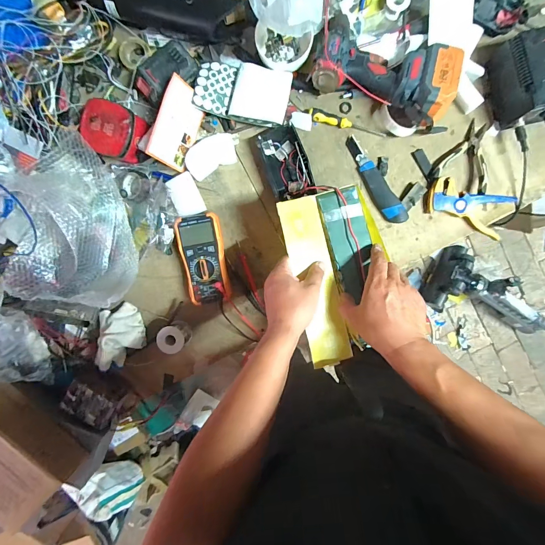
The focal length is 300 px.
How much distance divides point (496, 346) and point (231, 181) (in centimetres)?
140.8

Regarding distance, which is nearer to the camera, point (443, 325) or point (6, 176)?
point (6, 176)

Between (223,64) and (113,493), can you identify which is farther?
(113,493)

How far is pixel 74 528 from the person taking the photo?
1.032m

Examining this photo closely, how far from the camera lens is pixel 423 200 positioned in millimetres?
628

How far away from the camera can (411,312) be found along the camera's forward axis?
41.3 centimetres

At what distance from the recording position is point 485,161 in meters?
0.608

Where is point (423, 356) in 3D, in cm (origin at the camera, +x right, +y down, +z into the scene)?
(18.5, 10.2, 37.1)

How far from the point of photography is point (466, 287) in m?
1.165

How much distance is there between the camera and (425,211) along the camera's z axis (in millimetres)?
626

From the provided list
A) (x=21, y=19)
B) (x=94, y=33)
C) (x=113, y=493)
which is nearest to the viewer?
(x=21, y=19)

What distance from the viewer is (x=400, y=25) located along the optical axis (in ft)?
1.956

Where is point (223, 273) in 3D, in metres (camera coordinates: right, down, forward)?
(-0.096, 0.003, 0.600)

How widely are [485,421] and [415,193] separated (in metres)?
0.434

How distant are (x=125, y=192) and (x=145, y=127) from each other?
5.12 inches

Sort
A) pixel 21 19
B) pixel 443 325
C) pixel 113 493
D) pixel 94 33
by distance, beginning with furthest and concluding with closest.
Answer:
pixel 443 325 → pixel 113 493 → pixel 94 33 → pixel 21 19

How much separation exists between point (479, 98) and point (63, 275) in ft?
2.846

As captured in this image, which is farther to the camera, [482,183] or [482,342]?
[482,342]

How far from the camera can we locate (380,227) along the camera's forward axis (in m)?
0.626

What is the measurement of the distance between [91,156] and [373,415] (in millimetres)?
635

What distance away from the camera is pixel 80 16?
1.813ft

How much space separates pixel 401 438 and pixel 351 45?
0.645 m

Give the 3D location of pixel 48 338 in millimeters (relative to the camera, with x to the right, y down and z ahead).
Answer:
(-466, 138, 633)
